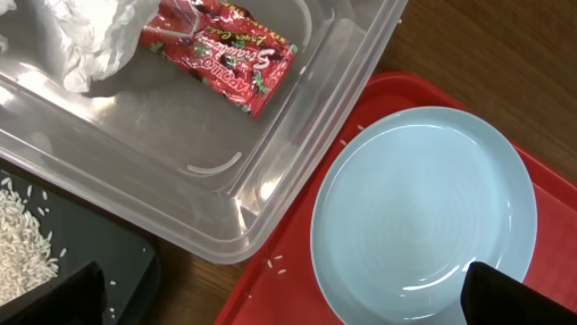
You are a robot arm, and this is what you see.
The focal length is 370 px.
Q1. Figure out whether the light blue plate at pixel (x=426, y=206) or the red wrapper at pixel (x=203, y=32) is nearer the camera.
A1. The red wrapper

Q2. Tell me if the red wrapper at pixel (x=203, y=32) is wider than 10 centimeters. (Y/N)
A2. N

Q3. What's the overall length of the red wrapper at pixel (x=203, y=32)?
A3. 8.8 centimeters

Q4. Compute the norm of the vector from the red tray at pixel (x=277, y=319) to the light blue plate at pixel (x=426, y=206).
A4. 14.5 centimeters

